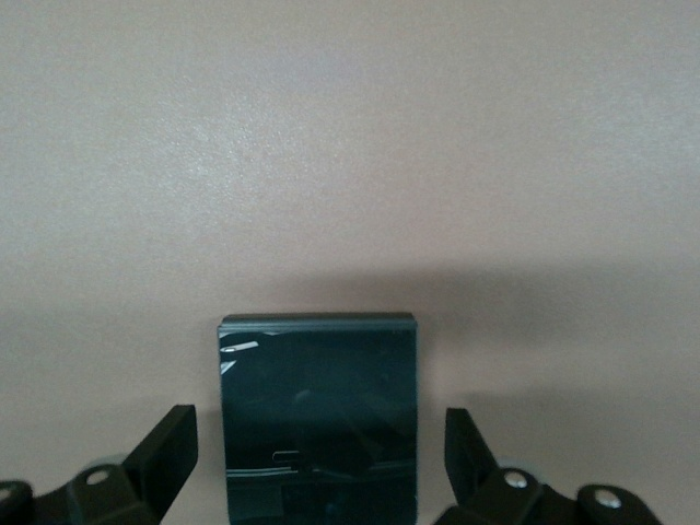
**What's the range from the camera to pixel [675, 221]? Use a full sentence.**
The z-distance from the camera to pixel [675, 221] is 16.3 cm.

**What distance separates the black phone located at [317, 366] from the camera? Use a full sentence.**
The picture puts the black phone located at [317, 366] at a depth of 15.3 cm.

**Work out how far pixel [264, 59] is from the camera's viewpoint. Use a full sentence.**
The camera depth at pixel [264, 59] is 16.0 cm.

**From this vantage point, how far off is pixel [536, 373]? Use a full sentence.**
Pixel [536, 373] appears at a camera distance of 16.8 cm.

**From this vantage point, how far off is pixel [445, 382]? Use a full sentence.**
The distance from the camera to pixel [445, 382] is 16.9 cm.

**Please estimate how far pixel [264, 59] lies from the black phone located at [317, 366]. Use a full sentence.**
The direct distance between pixel [264, 59] and the black phone located at [317, 366] works out to 11.7 cm.

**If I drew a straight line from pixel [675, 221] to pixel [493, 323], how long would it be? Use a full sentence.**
The Euclidean distance from pixel [675, 221] to pixel [493, 323] measures 8.0 cm.

